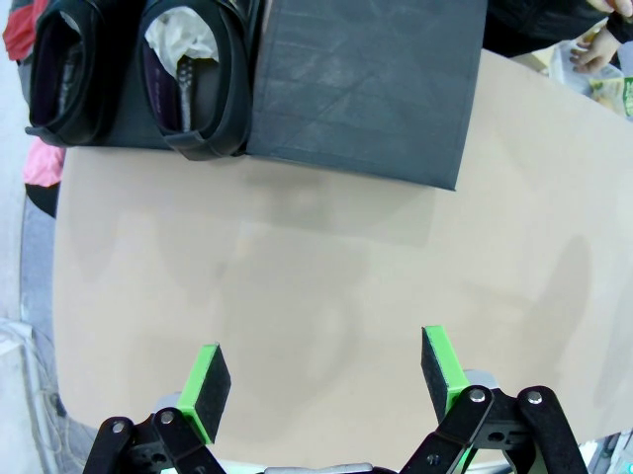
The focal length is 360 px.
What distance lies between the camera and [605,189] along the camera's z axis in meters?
0.436

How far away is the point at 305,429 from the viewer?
0.415 m

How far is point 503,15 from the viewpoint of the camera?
1.611 feet

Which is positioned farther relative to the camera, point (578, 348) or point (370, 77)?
point (578, 348)

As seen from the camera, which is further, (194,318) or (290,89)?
(194,318)

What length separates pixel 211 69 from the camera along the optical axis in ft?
0.909

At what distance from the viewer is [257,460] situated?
0.413 metres

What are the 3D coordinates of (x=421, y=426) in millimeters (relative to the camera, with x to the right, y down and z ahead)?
(140, 249, 430)

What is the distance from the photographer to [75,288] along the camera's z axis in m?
0.379

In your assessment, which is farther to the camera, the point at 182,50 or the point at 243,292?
the point at 243,292

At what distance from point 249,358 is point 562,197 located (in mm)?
474

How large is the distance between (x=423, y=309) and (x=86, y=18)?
1.504 feet

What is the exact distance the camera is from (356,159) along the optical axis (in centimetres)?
33.7

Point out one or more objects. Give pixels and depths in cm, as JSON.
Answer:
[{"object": "low black stand", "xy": [366, 79], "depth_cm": 31.3}]

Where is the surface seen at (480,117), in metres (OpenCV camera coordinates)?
(0.206, -0.160, 0.409)

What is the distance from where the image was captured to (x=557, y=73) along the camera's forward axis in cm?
119.8

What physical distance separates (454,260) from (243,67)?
32.0cm

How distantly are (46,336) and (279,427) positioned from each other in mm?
1399
